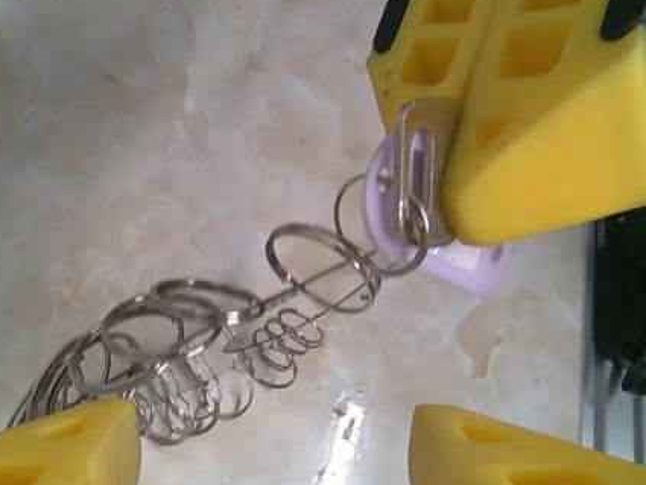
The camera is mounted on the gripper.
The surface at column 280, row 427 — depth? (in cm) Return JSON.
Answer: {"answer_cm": 27.7}
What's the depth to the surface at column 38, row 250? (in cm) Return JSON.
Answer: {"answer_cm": 25.8}
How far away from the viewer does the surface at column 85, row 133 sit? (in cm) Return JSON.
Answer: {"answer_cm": 29.0}
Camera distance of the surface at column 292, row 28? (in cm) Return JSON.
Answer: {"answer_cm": 38.6}
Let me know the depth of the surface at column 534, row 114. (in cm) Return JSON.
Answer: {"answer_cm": 9.4}
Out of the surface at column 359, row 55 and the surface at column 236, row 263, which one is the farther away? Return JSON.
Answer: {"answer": "surface at column 359, row 55"}
